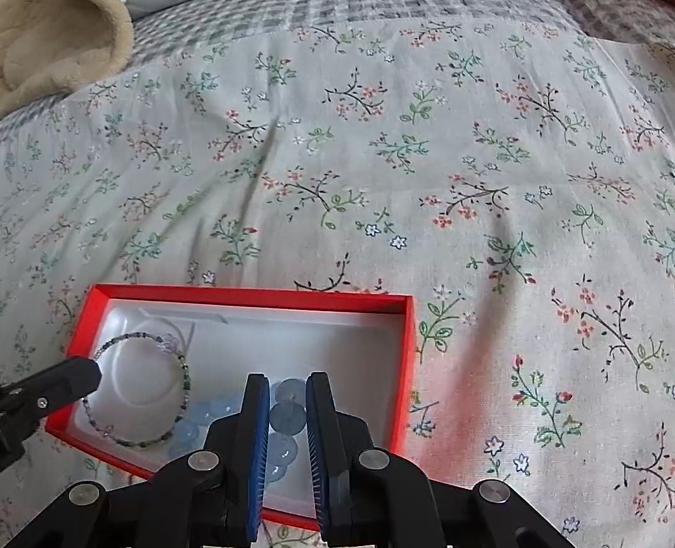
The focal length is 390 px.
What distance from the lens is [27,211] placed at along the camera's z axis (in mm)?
361

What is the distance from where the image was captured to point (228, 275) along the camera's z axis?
243 millimetres

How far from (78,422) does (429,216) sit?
0.240 meters

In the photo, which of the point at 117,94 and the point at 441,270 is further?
the point at 117,94

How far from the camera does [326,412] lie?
93mm

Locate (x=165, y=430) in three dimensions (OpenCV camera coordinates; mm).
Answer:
(-80, 75, 163)

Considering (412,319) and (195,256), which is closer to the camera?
(412,319)

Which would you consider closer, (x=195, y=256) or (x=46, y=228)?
(x=195, y=256)

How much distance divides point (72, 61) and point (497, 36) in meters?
0.539

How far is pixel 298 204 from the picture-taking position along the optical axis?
0.261 meters

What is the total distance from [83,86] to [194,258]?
32.7 centimetres

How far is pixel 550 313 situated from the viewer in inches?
7.62

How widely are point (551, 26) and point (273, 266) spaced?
0.368 metres

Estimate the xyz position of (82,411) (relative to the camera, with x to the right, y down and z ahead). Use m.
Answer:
(-0.139, 0.077, 0.174)

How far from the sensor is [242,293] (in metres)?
0.174

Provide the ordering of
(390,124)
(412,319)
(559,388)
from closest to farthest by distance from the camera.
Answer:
(412,319) → (559,388) → (390,124)

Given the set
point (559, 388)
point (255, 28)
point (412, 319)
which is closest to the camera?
point (412, 319)

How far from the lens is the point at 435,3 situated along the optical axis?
34.0 centimetres

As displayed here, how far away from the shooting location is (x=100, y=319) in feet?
0.651

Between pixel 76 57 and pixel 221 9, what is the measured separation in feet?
0.734

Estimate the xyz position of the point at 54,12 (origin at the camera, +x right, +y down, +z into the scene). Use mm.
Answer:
(-529, -530, 489)

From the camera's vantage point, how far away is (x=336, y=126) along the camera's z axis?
31.9 centimetres

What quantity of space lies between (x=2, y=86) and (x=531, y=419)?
3.508 ft
